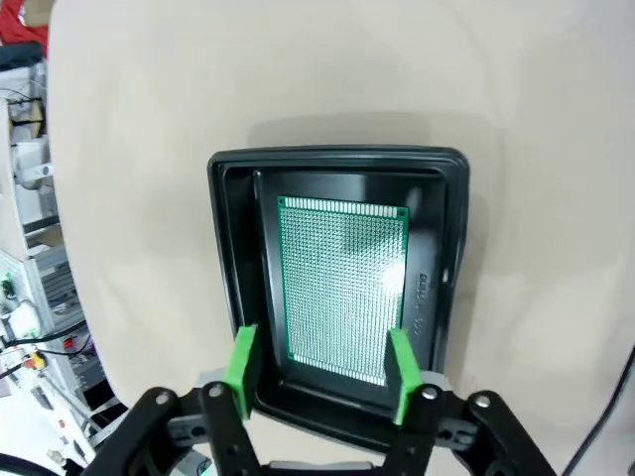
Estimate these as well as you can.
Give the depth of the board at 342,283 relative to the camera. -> approximately 213 mm
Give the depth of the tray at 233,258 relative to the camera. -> approximately 212 mm
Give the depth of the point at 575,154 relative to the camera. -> approximately 133 mm
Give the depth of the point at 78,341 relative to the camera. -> approximately 1621 mm
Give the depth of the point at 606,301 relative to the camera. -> approximately 143 mm
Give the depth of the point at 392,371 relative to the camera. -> approximately 126 mm
